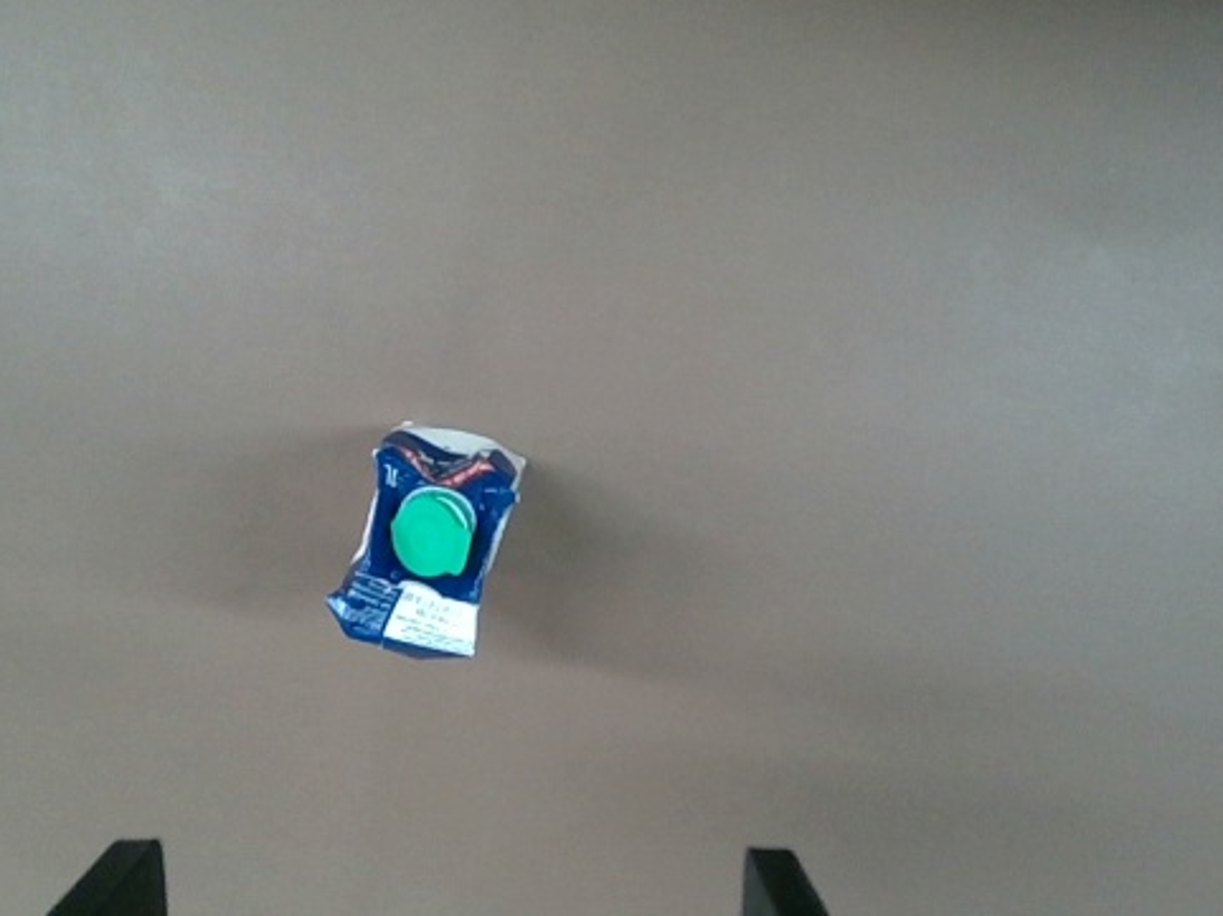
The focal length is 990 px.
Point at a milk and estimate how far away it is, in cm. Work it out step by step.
Location: (427, 549)
Opposite edges: (365, 523), (492, 558)
Size in pixels = √((492 − 365)² + (558 − 523)²) = 132 px
True size ≈ 5.2 cm
Depth = focal length × true size ÷ size in pixels = 990 × 5.2 ÷ 132 = 39.0 cm
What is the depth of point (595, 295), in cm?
55.9
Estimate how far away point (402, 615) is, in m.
0.385
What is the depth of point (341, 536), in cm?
57.9
